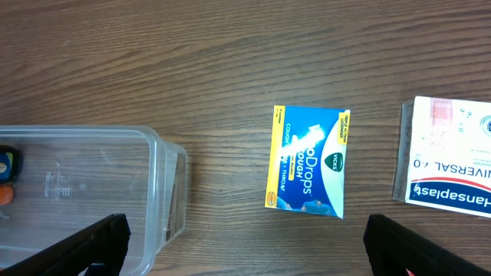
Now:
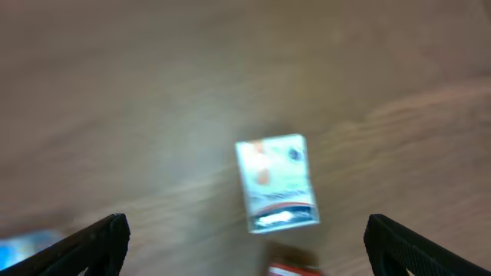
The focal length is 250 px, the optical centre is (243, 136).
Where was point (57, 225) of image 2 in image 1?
[191, 129]
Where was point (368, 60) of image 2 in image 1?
out of view
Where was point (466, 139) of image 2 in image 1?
out of view
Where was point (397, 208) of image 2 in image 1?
out of view
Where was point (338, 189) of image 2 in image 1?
out of view
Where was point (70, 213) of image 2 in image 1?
[205, 122]
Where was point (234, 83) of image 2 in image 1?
[419, 28]
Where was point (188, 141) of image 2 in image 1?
[344, 82]
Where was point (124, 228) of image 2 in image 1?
on the gripper
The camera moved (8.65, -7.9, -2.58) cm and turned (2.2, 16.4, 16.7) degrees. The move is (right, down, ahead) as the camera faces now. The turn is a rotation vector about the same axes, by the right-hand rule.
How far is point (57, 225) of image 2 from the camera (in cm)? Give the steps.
Match in image 1: (191, 129)
Lens distortion: small
With the camera's turn undone = (191, 129) rotated by (-2.2, -16.4, -16.7) degrees = (112, 166)
Shift in y = 166 − 225 = -59 px
Pixels from centre = 166 − 136 = 30 px
Depth = (focal length × move down − pixels from centre × move ahead) / shift = (250 × (-7.9) − 30 × (-2.58)) / (-59) = (-1975 − (-77.4)) / (-59) = -1897.6 / (-59) = 32.2 cm
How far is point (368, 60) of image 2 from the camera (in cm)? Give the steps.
Match in image 1: out of view, so can't triangulate
Depth by eye ≈ 37.7 cm
